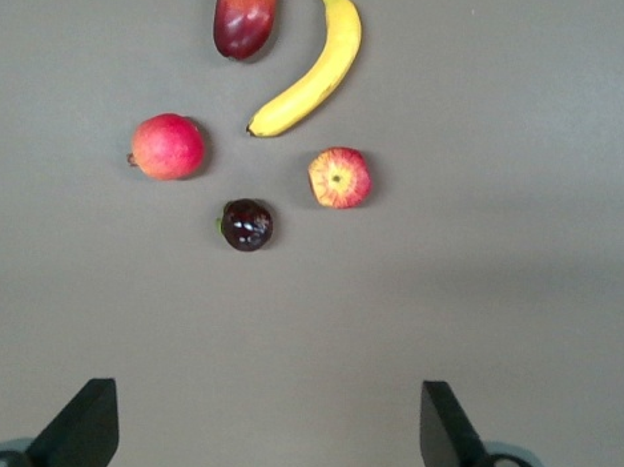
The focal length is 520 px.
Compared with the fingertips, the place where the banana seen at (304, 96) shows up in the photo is higher.
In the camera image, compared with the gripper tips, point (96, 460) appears lower.
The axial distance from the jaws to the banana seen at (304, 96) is 16.5 inches.
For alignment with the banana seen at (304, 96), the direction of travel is right.
